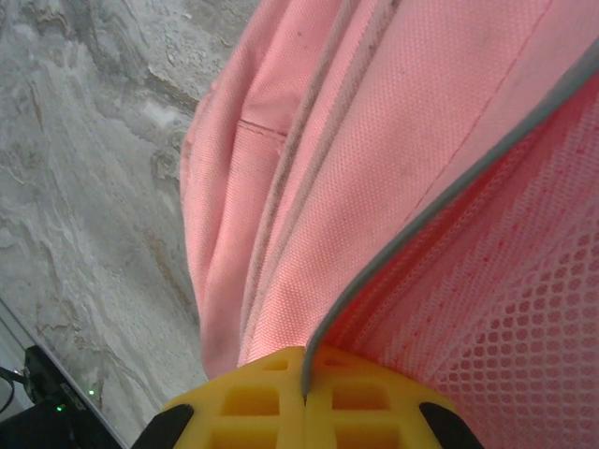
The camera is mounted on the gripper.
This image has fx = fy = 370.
Prompt: Need depth of the spot at pixel (117, 174) from the camera. I need it in mm. Use a full sentence.
Response: The spot at pixel (117, 174) appears at a camera distance of 300 mm.

Prompt: What distance is the spot at pixel (406, 88) from the camera at (mm)? Use a full sentence.
Response: The camera sees the spot at pixel (406, 88) at a depth of 80 mm.

Prompt: Estimate the camera's range to the spot at pixel (126, 59). I need it in mm. Use a full sentence.
Response: In camera coordinates, the spot at pixel (126, 59) has a depth of 273 mm.

Prompt: Depth of the spot at pixel (238, 369) from the viewer (mm)? Use a full sentence.
Response: The estimated depth of the spot at pixel (238, 369) from the camera is 77 mm.

Prompt: Along the viewing direction, how far away is the spot at pixel (177, 412) (mm)? Use a full sentence.
Response: The spot at pixel (177, 412) sits 61 mm from the camera.

